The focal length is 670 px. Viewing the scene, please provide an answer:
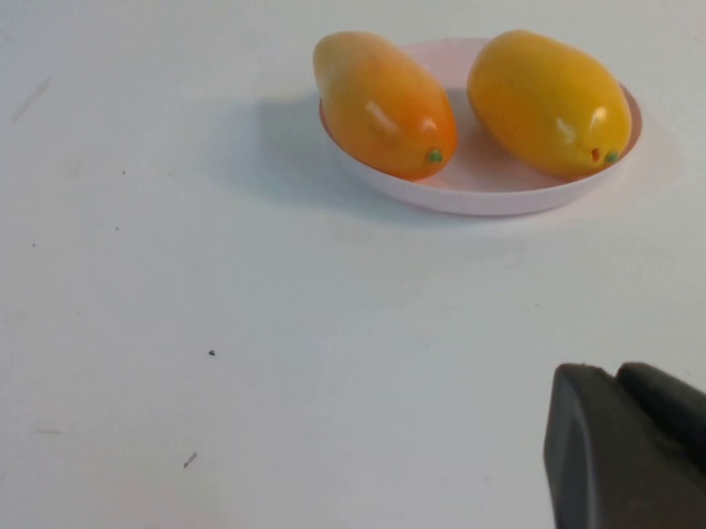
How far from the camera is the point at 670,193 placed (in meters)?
0.363

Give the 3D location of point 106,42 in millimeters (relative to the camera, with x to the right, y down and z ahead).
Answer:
(-187, -183, 520)

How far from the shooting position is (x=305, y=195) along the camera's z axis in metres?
0.367

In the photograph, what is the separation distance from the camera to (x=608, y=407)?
0.093 meters

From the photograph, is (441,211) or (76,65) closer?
(441,211)

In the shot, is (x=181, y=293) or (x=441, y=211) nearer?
(x=181, y=293)

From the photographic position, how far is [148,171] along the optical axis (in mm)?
386

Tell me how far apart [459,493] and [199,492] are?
91 millimetres

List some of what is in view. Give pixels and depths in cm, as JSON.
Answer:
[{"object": "plate", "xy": [474, 195], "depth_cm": 33.2}]

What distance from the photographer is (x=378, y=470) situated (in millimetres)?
240

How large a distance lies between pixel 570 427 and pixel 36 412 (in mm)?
230

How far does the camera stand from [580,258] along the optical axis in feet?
1.065

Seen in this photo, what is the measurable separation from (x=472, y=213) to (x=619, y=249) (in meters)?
0.073

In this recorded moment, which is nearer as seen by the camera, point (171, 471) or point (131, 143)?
point (171, 471)

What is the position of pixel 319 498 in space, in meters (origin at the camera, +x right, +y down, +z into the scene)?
(-0.010, 0.076, 0.233)

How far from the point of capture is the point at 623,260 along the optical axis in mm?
323

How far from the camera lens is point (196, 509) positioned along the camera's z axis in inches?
9.07

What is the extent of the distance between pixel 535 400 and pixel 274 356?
0.107 m
